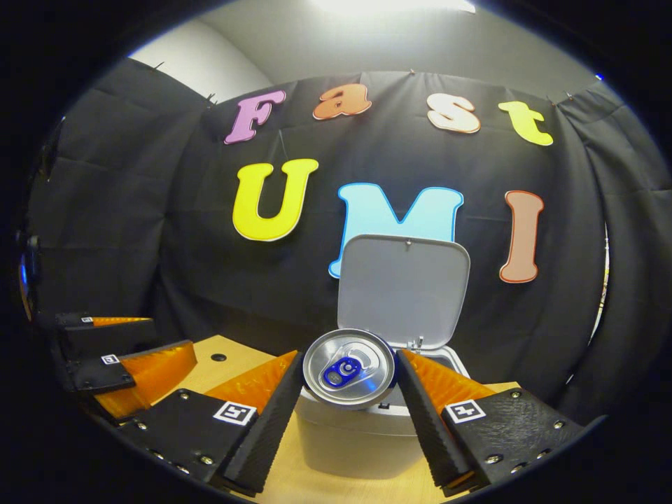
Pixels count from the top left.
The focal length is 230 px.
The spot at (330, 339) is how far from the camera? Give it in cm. Approximately 14.6 cm
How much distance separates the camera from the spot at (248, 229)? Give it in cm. Approximately 66.7 cm
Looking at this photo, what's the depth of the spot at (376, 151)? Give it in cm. Approximately 58.2 cm
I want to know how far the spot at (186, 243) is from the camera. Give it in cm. Approximately 73.6 cm
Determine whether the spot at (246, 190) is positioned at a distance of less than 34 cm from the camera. No
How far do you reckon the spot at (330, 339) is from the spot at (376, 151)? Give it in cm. Approximately 60.6 cm
